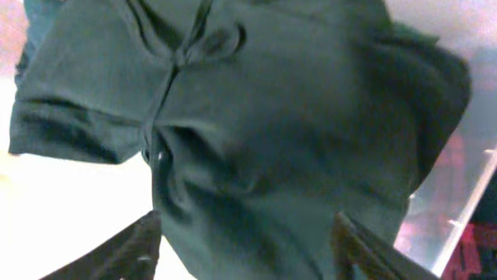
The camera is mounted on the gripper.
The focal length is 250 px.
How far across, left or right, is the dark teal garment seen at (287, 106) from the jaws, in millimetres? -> right: 27 millimeters
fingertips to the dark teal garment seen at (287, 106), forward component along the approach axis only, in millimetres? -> 87 millimeters
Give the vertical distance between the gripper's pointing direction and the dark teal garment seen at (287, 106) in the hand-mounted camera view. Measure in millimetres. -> up: 22 millimeters
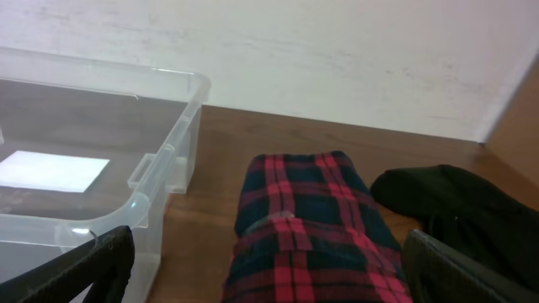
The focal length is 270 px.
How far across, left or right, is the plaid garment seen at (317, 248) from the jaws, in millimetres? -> right: 41 millimeters
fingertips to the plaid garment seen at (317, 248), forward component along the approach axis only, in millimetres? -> 103 millimeters
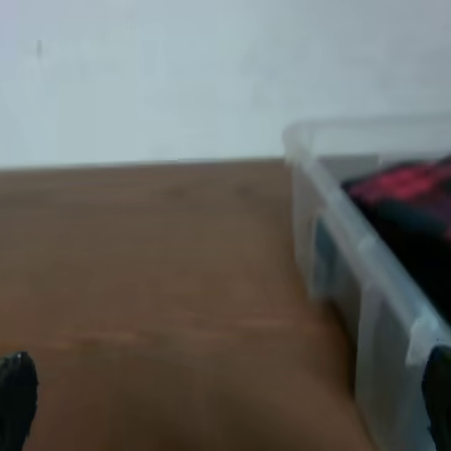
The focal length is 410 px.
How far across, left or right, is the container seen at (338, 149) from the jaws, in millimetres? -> right: 108 millimeters
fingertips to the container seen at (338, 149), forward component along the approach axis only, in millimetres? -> 299 millimeters
